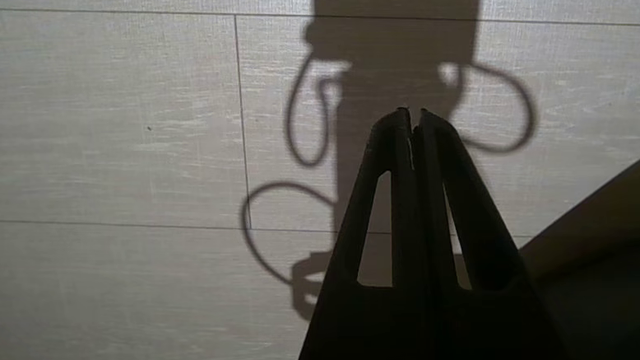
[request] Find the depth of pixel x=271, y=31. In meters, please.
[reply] 0.422
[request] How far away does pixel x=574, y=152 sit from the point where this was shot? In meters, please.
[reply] 0.442
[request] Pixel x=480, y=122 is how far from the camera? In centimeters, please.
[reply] 43.8
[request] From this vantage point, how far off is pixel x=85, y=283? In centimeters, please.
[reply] 55.8
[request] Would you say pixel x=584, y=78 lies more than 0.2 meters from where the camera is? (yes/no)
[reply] yes
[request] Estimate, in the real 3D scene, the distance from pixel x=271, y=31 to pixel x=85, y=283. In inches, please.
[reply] 12.7
